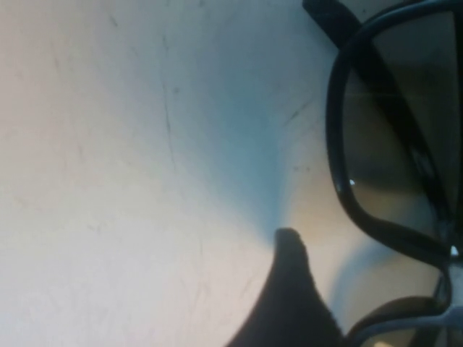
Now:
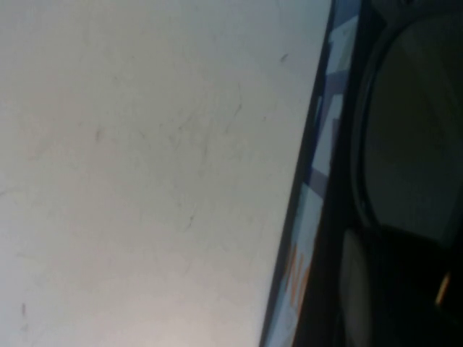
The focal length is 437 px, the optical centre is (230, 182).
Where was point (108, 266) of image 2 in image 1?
out of view
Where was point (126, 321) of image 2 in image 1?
out of view
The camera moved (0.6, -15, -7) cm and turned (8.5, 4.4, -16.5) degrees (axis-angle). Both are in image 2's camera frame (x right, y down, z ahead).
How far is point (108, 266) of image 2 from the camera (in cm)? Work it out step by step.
In image 1: out of view, so can't triangulate
Estimated depth ~ 18.0 cm
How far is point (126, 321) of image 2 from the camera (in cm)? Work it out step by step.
In image 1: out of view, so can't triangulate
Estimated depth ~ 18.4 cm
